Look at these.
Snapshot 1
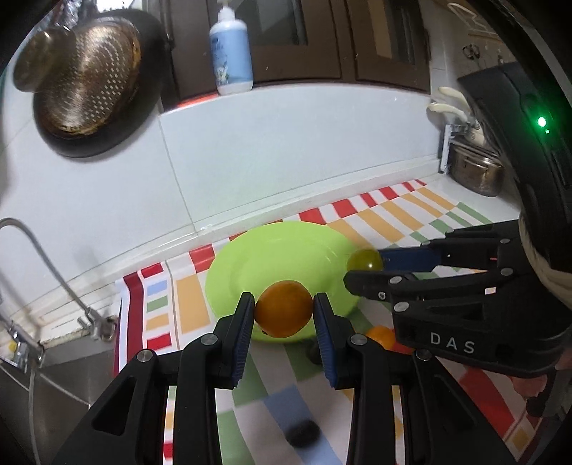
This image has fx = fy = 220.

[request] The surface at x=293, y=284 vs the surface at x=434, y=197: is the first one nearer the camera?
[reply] yes
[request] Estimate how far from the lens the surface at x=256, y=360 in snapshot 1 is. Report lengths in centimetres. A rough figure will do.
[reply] 22 centimeters
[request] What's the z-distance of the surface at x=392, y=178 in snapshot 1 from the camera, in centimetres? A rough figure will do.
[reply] 47 centimeters
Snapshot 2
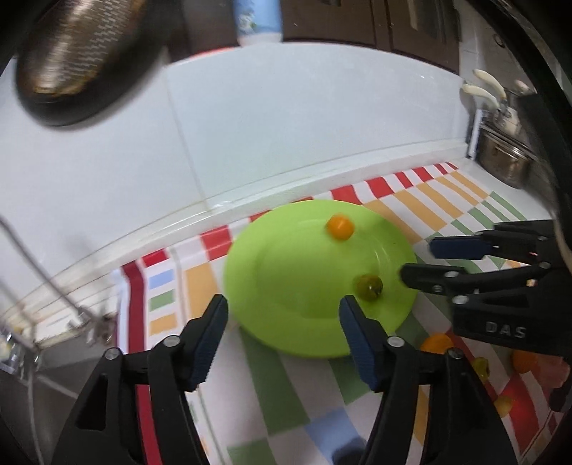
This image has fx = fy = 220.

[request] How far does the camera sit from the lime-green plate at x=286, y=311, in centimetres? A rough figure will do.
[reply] 21 centimeters
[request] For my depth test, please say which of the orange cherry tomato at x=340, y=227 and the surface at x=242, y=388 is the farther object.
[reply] the orange cherry tomato at x=340, y=227
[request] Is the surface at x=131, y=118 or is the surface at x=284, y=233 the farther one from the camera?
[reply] the surface at x=284, y=233
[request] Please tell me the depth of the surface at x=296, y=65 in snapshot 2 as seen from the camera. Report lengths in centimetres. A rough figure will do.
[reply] 21 centimeters
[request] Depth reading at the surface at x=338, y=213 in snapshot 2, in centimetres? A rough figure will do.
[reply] 29 centimeters
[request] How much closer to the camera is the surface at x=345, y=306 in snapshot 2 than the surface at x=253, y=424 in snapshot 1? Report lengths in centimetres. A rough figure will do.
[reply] 5 centimeters
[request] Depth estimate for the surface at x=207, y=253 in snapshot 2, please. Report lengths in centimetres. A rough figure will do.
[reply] 29 centimeters
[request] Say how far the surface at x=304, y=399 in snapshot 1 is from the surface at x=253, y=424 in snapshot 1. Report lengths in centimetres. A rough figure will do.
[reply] 6 centimeters
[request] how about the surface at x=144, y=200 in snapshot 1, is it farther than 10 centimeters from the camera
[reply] yes
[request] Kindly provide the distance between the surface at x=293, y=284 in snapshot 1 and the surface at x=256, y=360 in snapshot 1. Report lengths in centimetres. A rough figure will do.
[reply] 15 centimeters
